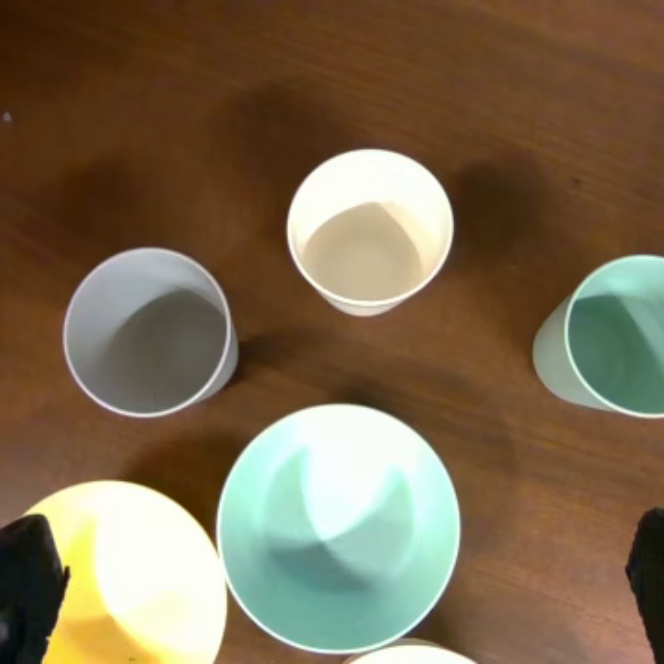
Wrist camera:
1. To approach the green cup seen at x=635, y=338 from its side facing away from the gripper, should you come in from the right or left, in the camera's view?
Right
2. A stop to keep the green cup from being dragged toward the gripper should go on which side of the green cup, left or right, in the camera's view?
Left
